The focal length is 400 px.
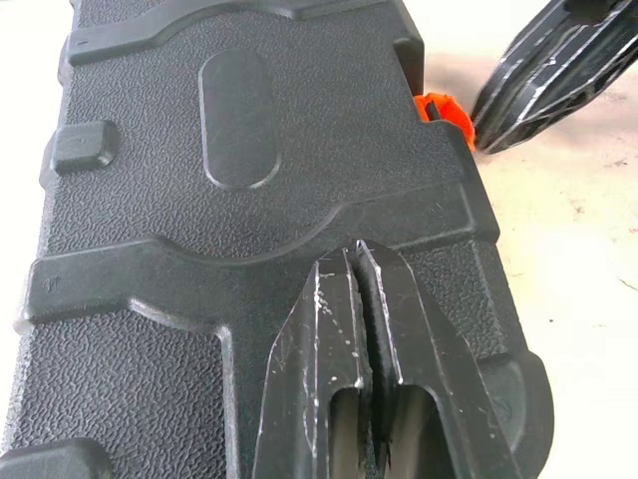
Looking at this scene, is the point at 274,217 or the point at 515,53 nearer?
the point at 274,217

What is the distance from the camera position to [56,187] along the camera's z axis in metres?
0.122

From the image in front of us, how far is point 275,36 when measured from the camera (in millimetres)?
146

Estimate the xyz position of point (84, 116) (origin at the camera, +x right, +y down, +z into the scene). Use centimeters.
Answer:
(-8.2, -4.3, 13.5)

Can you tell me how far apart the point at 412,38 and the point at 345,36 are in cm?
2.4

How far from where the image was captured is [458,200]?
4.32 inches

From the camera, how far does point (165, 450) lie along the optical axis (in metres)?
0.084

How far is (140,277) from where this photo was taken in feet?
0.326

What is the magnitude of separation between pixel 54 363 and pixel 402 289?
86mm

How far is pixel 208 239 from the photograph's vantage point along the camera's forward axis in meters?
0.109

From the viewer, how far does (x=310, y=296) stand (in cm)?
7.0

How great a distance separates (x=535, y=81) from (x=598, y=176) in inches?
2.23

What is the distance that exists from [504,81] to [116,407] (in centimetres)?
15.5

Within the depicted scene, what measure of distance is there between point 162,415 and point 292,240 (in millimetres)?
51

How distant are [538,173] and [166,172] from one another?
0.144m

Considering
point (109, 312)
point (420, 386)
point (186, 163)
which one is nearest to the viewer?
point (420, 386)

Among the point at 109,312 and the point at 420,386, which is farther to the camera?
the point at 109,312

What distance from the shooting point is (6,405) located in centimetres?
12.3

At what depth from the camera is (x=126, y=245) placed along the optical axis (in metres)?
0.104

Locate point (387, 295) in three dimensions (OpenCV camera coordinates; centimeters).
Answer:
(1.1, 1.0, 6.7)

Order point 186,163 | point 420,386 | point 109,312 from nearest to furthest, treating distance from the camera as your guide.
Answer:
point 420,386, point 109,312, point 186,163

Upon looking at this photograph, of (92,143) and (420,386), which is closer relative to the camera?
(420,386)

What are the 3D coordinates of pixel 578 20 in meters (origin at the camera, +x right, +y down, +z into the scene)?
(0.085, -0.072, 0.127)
